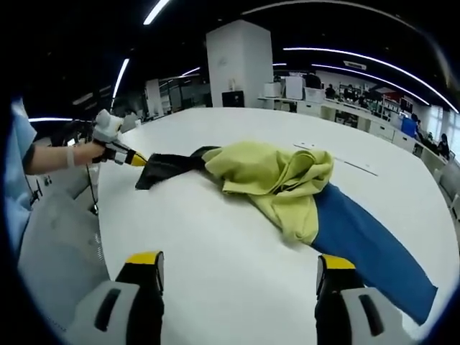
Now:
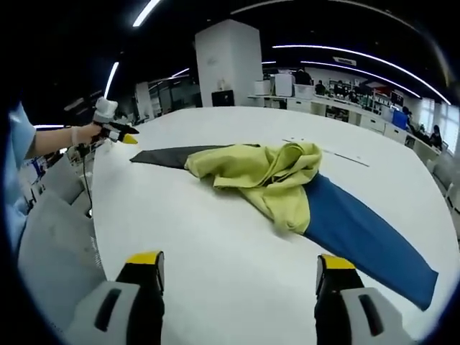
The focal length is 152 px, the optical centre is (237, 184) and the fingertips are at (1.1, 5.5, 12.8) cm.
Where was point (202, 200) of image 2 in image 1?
[210, 204]
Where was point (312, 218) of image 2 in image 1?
[320, 229]
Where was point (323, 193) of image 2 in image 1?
[332, 203]
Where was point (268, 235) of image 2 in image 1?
[275, 244]
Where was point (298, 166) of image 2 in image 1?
[309, 176]
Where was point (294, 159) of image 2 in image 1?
[305, 168]
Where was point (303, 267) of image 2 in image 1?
[309, 277]
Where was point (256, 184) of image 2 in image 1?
[266, 192]
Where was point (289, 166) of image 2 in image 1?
[300, 175]
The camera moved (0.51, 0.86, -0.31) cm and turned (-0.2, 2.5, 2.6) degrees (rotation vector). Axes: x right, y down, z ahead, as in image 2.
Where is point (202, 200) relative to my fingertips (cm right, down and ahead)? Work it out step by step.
Match in image 1: (210, 204)
Lens distortion: small
With the camera's turn undone = (210, 204) rotated by (0.2, -2.5, -2.6) degrees = (204, 205)
Parallax in y = 205 - 200 = 5 px, too small to triangulate
Estimated depth: about 26.4 cm
Right of the camera = (x - centre x) * depth / focal length = (202 - 237) * 26.4 / 152 = -6.1 cm
Down from the camera = (y - centre y) * depth / focal length = (200 - 184) * 26.4 / 152 = 2.8 cm
From the fingertips = (right, down, depth) - fingertips = (-6.1, 2.8, 26.4) - (1.1, 5.5, 12.8) = (-7.2, -2.7, 13.6) cm
Between the fingers? no
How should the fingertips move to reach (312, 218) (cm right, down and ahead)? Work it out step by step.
Match in image 1: (320, 229)
Lens distortion: too large to triangulate
Estimated depth: about 19.9 cm
Right of the camera: about 10.9 cm
Down from the camera: about 5.0 cm
From the fingertips = (right, down, depth) - fingertips = (10.9, 5.0, 19.9) - (1.1, 5.5, 12.8) = (9.8, -0.5, 7.1) cm
Between the fingers? no
